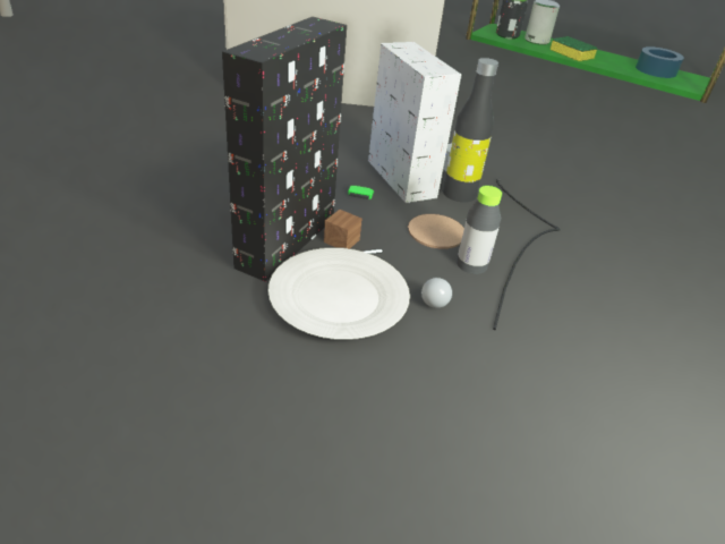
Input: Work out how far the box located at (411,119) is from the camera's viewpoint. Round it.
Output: about 92 cm
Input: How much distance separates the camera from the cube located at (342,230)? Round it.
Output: about 85 cm
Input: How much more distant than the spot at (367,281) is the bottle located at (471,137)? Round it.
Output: about 13 cm
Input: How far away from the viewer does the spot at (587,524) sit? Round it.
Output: about 56 cm
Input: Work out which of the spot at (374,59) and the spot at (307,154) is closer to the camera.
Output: the spot at (307,154)
